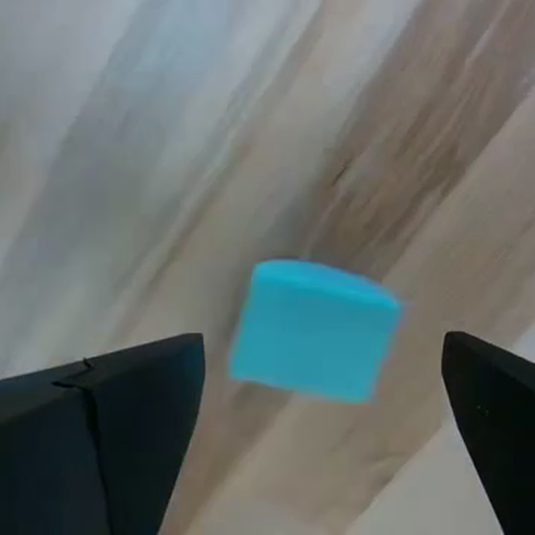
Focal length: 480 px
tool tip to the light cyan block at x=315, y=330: 0.8 cm
